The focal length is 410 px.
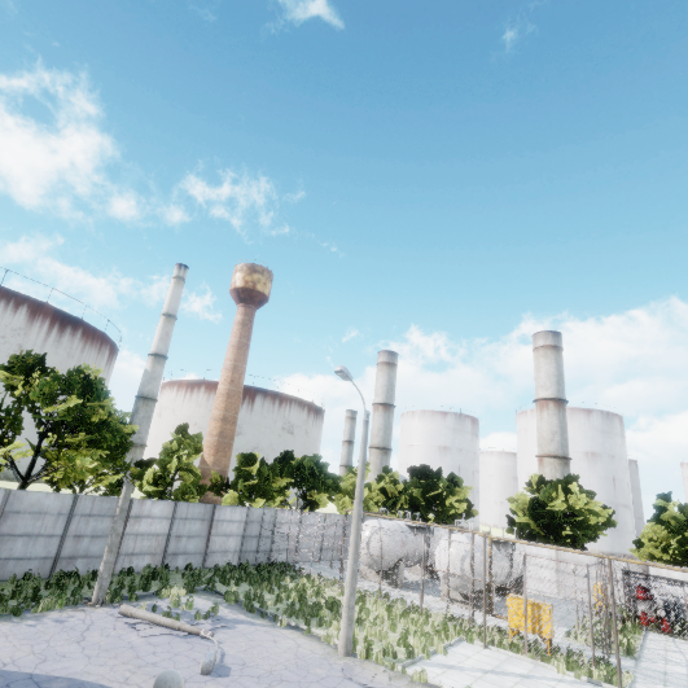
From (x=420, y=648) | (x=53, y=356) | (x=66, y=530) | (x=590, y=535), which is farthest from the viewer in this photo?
(x=53, y=356)

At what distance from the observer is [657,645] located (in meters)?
23.7

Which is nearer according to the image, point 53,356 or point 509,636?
point 509,636

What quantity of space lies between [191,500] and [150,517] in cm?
553

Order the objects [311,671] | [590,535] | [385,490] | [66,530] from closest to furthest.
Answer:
1. [311,671]
2. [66,530]
3. [590,535]
4. [385,490]

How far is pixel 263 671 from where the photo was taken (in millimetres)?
12613

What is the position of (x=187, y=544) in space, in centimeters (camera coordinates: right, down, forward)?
(-946, 1206, 2408)

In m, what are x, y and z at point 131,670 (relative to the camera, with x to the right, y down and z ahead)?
(-6.07, 9.29, 11.29)

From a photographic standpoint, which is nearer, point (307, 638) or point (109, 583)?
point (307, 638)

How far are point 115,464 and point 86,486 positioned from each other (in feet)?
8.05

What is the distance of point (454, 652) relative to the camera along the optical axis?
17255 mm

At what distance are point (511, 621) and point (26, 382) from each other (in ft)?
84.1

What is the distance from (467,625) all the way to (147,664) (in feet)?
51.4

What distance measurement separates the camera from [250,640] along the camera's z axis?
587 inches

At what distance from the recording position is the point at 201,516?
25096 millimetres

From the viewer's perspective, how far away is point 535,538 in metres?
40.1

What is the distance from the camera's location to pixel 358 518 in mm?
16512

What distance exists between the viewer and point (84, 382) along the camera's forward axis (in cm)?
2091

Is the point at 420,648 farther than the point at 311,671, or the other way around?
the point at 420,648

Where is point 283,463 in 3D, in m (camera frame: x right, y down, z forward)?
(-5.96, 11.45, 39.06)

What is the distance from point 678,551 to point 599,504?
245 inches

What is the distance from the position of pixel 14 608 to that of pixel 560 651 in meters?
21.2

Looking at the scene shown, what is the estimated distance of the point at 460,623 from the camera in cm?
2046
